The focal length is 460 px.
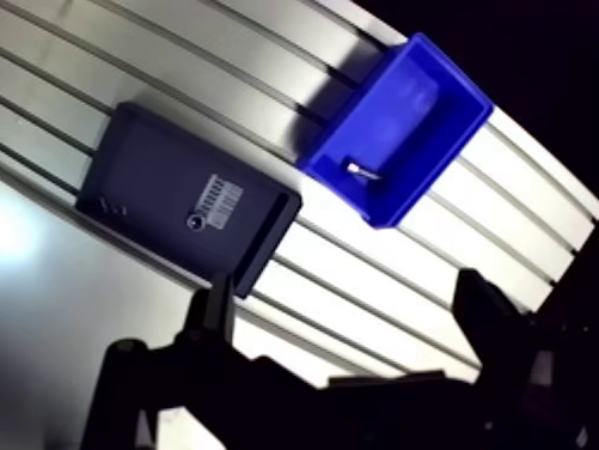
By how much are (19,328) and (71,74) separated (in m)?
0.330

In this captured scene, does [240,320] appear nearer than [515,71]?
Yes

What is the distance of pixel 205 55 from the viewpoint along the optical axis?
43.5 cm

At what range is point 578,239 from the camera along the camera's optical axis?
20.25 inches

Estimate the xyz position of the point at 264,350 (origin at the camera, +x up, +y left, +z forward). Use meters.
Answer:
(-0.147, 0.040, 0.526)

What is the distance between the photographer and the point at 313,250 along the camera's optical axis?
0.501 meters

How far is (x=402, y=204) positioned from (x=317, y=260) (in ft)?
0.418

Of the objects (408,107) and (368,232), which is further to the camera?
(368,232)

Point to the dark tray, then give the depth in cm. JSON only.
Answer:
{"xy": [138, 156], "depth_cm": 45.3}

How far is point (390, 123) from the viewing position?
46.1 centimetres

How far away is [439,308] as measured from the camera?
1.746 feet

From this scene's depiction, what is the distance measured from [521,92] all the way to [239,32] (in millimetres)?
1218

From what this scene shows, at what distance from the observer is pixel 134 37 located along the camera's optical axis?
41.9 cm

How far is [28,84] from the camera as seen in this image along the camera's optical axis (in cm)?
42.4

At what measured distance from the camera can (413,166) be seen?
1.465 ft

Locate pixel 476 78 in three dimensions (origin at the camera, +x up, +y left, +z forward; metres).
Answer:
(0.455, -0.558, 1.310)

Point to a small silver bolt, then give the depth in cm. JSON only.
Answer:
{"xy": [364, 171], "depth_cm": 46.8}

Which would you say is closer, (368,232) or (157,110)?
(157,110)

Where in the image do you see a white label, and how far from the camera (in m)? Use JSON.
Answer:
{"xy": [217, 193], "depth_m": 0.469}

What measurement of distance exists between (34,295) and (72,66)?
0.278 m

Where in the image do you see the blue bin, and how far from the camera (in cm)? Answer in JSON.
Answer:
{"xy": [408, 101], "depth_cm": 45.4}
